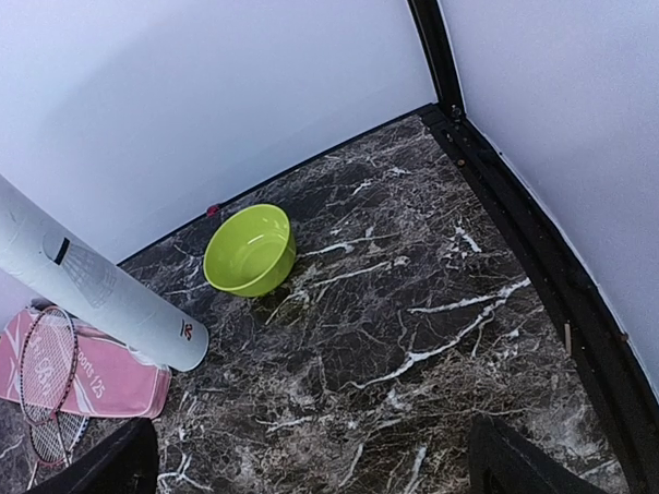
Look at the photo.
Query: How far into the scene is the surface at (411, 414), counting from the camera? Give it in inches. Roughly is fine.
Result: 11 in
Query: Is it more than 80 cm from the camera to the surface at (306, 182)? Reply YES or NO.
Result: NO
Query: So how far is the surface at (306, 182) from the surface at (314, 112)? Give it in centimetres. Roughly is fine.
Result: 10 cm
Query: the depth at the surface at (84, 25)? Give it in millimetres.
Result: 333 mm
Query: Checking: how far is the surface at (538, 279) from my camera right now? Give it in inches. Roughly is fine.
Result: 12 in
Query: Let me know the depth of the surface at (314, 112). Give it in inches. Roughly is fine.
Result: 20 in
